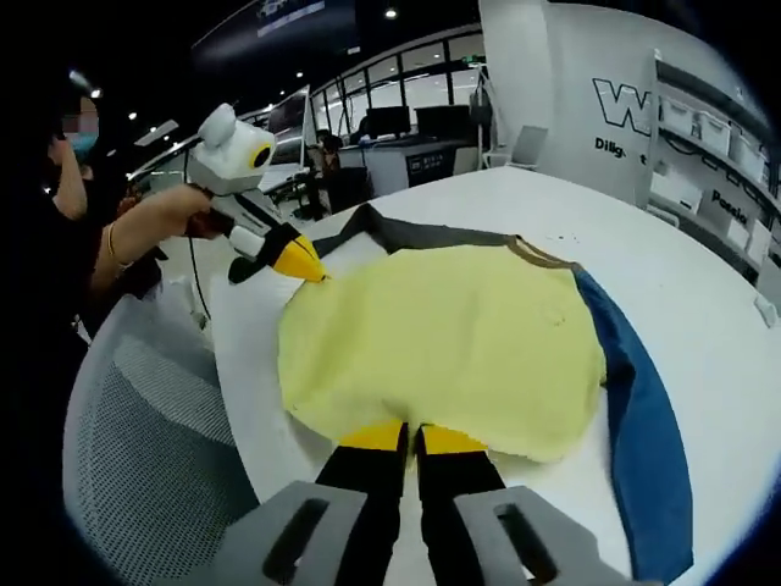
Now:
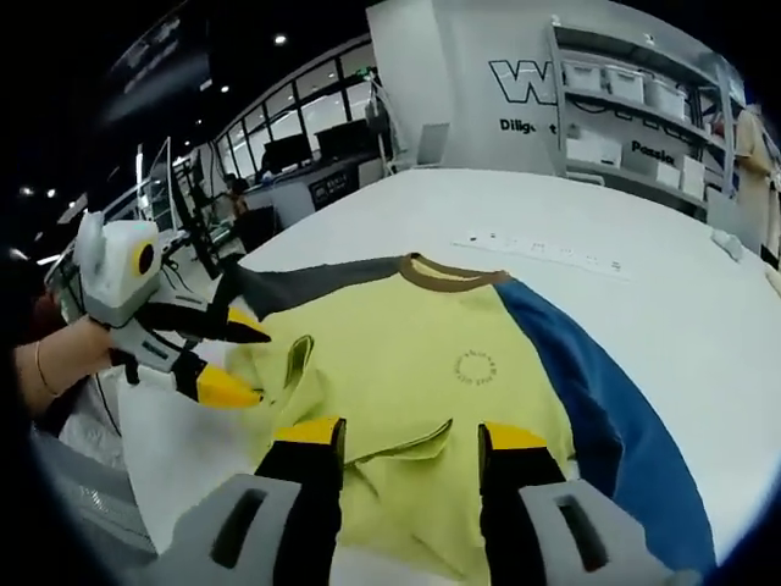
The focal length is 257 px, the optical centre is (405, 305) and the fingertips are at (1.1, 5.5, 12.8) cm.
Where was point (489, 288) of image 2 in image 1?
[568, 271]
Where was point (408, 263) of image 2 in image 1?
[513, 240]
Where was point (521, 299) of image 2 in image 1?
[587, 284]
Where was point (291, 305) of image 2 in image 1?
[420, 247]
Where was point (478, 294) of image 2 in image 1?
[560, 273]
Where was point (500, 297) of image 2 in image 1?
[575, 278]
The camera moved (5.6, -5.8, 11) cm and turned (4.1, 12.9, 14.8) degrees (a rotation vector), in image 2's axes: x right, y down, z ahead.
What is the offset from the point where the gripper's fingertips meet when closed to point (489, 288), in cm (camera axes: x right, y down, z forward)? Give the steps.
In image 1: (568, 271)
Lens distortion: too large to triangulate
Depth by eye ≈ 25.8 cm
Right of the camera ≈ 8.8 cm
Down from the camera ≈ -1.7 cm
From the fingertips = (right, down, depth) − fingertips = (8.8, -1.7, 25.8) − (1.1, 5.5, 12.8) = (7.7, -7.2, 13.0) cm
Would closing now pinch that exact spot? no
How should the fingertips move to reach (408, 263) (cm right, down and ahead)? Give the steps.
In image 1: (513, 240)
Lens distortion: too large to triangulate
Depth by eye ≈ 33.3 cm
Right of the camera = (x − centre x) × depth / focal length = (408 − 405) × 33.3 / 257 = 0.4 cm
Down from the camera = (y − centre y) × depth / focal length = (263 − 305) × 33.3 / 257 = -5.4 cm
From the fingertips = (right, down, depth) − fingertips = (0.4, -5.4, 33.3) − (1.1, 5.5, 12.8) = (-0.7, -10.9, 20.5) cm
Would closing now pinch that exact spot? no
